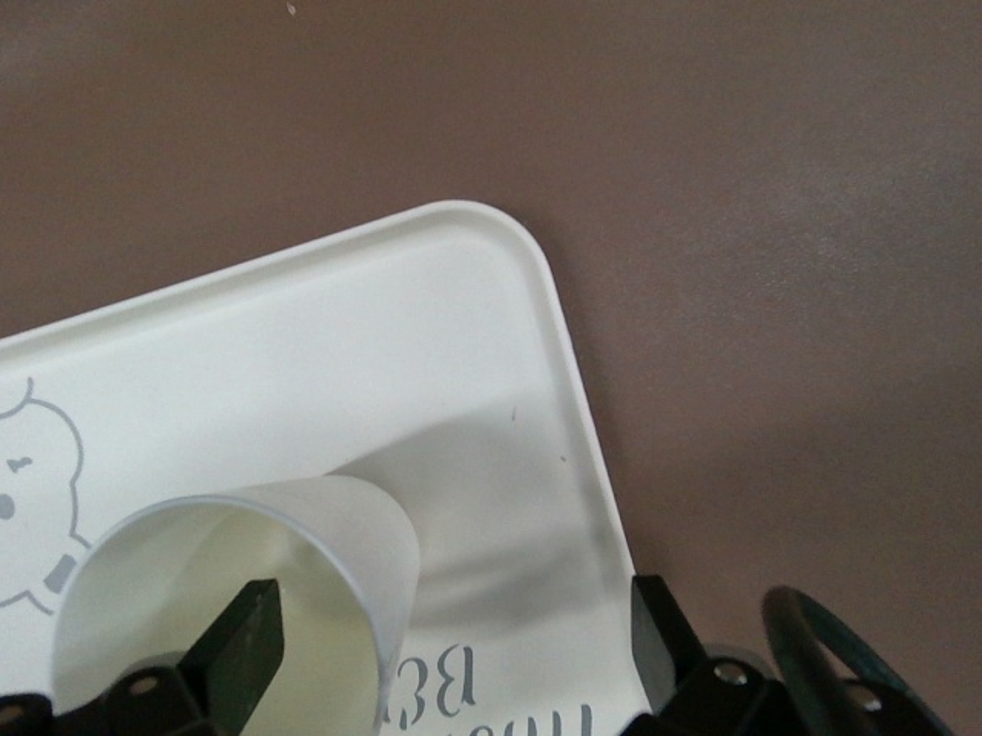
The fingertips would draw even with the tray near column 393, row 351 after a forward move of 5.2 cm.
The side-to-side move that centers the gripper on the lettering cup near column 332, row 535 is 2.6 cm to the left.
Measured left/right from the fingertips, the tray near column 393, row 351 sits 2.4 cm to the left.
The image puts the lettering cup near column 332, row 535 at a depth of 13.4 cm.
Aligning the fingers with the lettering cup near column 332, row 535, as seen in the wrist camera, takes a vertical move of 2.5 cm up.
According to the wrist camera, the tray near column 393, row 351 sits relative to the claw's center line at 6.1 cm up.
